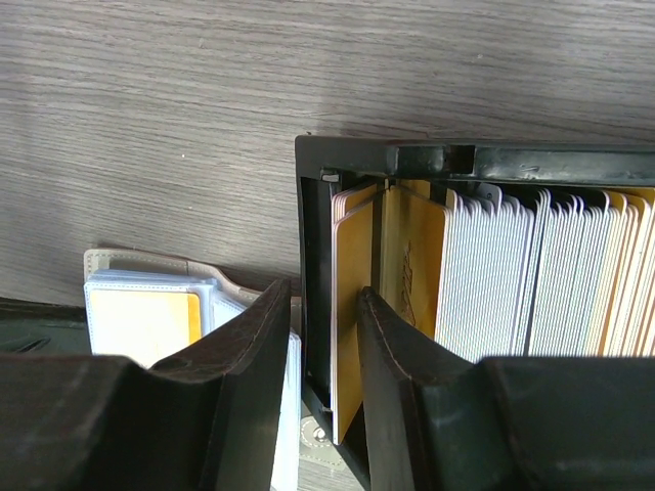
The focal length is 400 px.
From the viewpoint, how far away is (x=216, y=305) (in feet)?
0.658

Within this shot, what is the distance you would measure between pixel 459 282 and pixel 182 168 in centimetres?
14.3

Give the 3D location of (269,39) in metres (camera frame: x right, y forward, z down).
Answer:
(-0.026, 0.172, -0.089)

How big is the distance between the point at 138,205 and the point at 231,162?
0.059 m

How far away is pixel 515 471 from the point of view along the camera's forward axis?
3.1 cm

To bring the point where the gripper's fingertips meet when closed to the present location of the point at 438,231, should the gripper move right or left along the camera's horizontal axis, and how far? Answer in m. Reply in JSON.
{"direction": "right", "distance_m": 0.037}

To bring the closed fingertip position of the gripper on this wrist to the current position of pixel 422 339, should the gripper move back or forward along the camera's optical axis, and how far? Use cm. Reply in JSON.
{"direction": "back", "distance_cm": 5.7}

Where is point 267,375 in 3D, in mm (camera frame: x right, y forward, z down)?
(-15, 95, 31)

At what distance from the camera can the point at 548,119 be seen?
15.9 centimetres

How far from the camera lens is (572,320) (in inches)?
4.90

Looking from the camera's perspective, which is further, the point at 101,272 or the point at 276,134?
the point at 101,272

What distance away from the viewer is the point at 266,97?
0.179m

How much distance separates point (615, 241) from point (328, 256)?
0.290 feet

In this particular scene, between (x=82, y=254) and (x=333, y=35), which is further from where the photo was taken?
(x=82, y=254)

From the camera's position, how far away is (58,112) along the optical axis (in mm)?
203

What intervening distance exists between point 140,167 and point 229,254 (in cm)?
6.3

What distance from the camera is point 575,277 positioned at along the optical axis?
0.122 m

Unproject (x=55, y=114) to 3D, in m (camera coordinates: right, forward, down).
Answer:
(-0.141, 0.204, -0.067)

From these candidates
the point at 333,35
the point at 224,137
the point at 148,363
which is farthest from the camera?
the point at 148,363

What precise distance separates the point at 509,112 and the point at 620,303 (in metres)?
0.084

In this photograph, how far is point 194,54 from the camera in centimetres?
18.0

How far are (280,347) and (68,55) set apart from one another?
0.183 metres

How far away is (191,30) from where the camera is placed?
178 mm

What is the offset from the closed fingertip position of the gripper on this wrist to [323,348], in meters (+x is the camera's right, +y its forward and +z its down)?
(0.001, 0.011, 0.023)

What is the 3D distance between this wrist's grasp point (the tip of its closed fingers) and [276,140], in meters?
0.078

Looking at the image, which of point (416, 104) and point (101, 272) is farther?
point (101, 272)

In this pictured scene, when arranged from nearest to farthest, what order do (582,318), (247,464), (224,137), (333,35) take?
(247,464) → (582,318) → (333,35) → (224,137)
